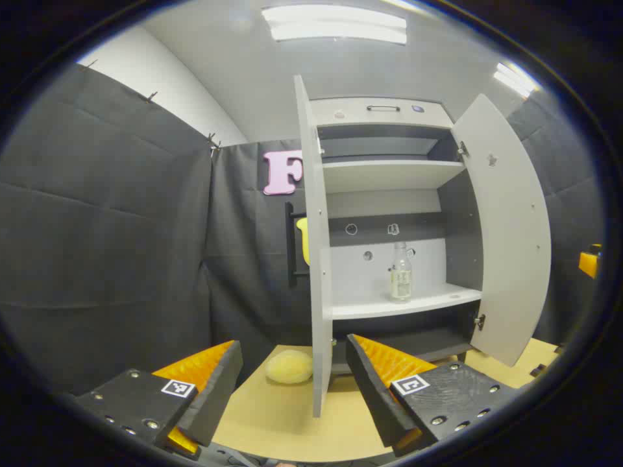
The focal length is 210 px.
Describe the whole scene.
A white cabinet with its doors open stands on a light wood-coloured surface, with a clear glass bottle on a shelf inside. Dark curtains hang around the area, with a pink letter F on the one behind, and a rounded yellow object lies to the left of the cabinet. Black and orange gripper fingers reach in from the bottom, and bright lights shine on the ceiling.
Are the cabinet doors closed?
No, they're open.
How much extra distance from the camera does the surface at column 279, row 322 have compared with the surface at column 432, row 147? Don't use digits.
twenty-eight centimetres
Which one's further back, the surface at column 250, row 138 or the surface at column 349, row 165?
the surface at column 250, row 138
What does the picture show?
A fisheye view past two gripper fingers shows an open white cabinet with a clear bottle on one of its shelves.
